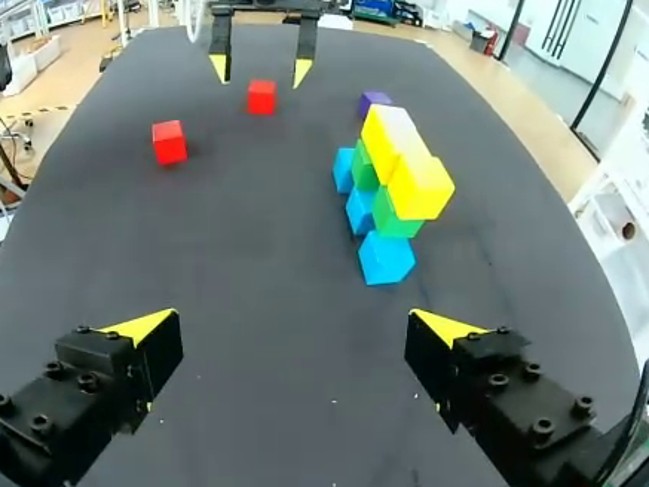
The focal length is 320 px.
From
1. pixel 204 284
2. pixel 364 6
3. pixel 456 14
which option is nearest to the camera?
pixel 204 284

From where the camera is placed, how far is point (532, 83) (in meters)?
3.029

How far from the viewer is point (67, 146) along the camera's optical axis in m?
0.260

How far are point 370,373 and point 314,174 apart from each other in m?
0.187

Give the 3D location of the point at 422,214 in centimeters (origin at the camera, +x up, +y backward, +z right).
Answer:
(1.8, -19.5, 6.3)

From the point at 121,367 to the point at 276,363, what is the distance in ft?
0.452

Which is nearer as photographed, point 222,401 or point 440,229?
point 222,401

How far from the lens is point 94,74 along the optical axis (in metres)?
1.656

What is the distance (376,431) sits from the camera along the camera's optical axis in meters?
0.175

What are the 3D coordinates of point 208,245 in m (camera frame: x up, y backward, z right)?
(-0.003, -0.232, -0.089)

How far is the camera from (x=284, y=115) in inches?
13.65

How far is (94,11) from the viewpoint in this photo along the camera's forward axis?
7.657 feet

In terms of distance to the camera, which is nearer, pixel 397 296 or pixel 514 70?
pixel 397 296

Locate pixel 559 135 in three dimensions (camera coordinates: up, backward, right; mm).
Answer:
(953, -2306, 2328)

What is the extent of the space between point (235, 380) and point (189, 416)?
39 mm

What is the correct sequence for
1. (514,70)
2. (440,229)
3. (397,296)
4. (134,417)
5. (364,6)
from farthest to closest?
(514,70)
(364,6)
(440,229)
(397,296)
(134,417)

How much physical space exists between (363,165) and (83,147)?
0.304m

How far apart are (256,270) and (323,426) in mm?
121

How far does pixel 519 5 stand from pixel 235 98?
460.5 centimetres

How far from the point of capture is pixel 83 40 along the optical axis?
201.2cm

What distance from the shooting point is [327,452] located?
0.535 ft

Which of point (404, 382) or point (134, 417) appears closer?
point (134, 417)

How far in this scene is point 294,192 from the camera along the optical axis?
10.96 inches
